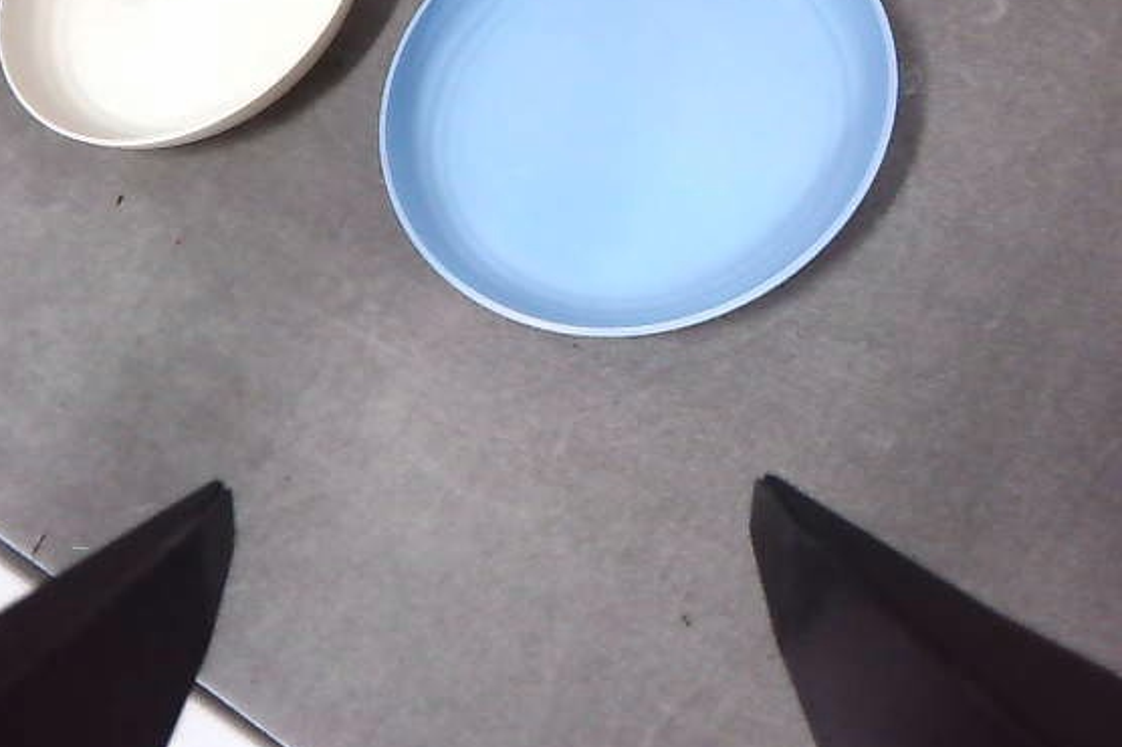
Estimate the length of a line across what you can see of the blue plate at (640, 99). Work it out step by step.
Actual size ≈ 19.4 cm
Opposite edges: (384, 108), (892, 108)
Size in the image = 892 - 384 = 508 px
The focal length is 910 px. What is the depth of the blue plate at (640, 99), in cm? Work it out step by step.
Distance = focal length · actual size / size in the image = 910 · 19.4 / 508 = 34.8 cm
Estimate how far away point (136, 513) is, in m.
0.377
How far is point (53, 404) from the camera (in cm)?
40.5
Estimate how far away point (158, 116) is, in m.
0.433
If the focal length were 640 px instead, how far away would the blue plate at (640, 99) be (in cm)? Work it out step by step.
Distance = focal length · actual size / size in the image = 640 · 19.4 / 508 = 24.4 cm
